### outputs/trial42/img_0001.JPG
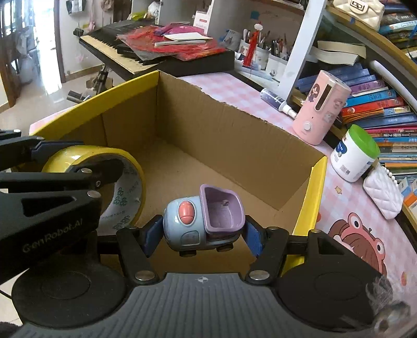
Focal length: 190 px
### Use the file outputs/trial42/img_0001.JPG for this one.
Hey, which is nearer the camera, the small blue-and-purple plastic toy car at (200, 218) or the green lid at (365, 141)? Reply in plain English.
That's the small blue-and-purple plastic toy car.

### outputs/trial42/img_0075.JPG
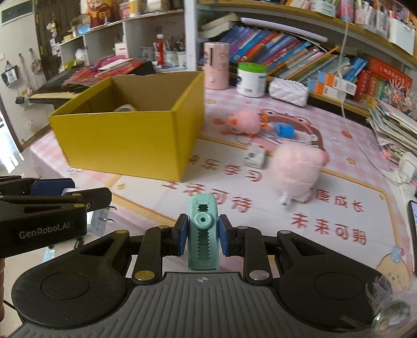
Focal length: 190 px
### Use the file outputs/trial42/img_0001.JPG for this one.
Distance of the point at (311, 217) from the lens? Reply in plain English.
That's 5 in.

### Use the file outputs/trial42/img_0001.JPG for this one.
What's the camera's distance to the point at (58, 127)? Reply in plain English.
Looks like 6 in.

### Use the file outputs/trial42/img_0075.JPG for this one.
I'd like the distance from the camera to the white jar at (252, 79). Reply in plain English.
About 21 in.

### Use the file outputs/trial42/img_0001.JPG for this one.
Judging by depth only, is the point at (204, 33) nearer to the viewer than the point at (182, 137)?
no

